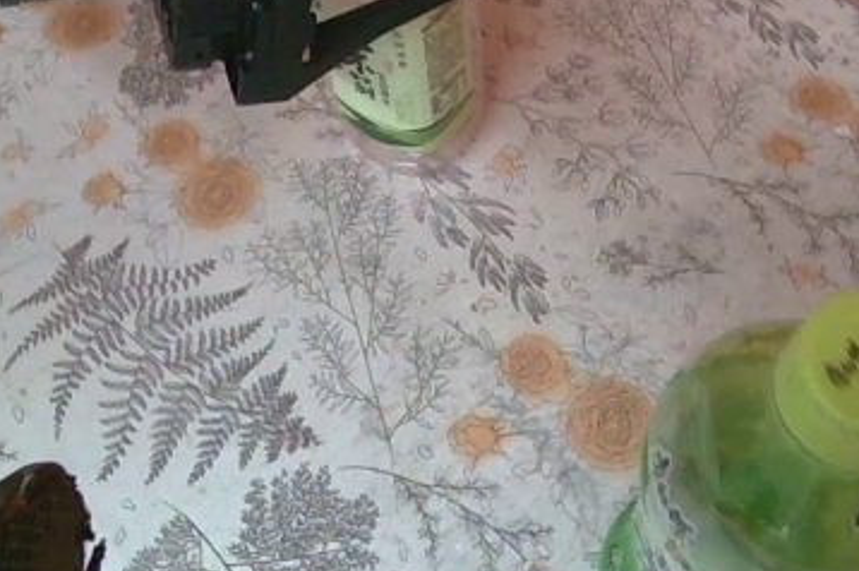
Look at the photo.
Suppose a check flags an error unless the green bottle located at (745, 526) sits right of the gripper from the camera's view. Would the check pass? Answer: Yes
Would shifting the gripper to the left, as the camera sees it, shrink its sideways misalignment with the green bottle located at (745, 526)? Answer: No
